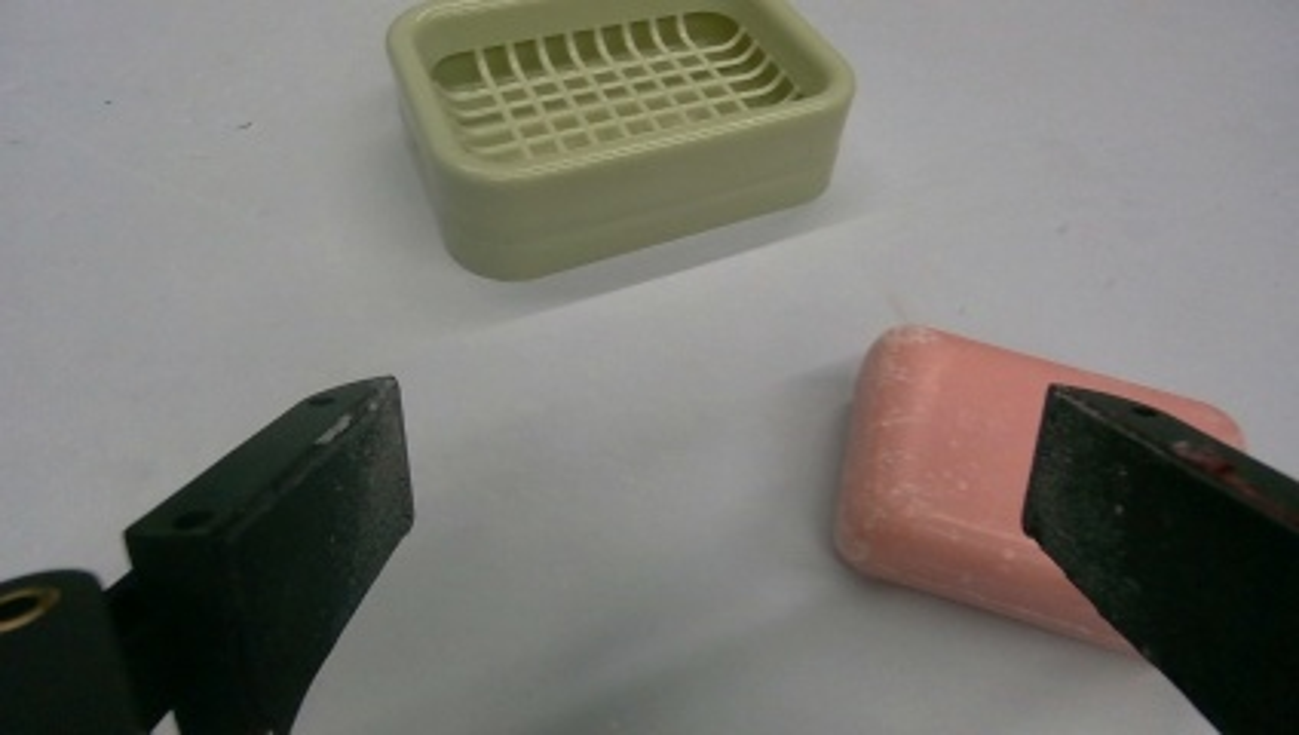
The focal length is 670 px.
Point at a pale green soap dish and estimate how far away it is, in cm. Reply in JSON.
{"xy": [546, 84], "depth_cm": 20.4}
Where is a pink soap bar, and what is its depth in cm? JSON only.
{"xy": [948, 399], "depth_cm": 13.4}
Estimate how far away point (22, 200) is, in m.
0.184
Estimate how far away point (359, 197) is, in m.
0.193
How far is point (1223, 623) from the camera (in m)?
0.065
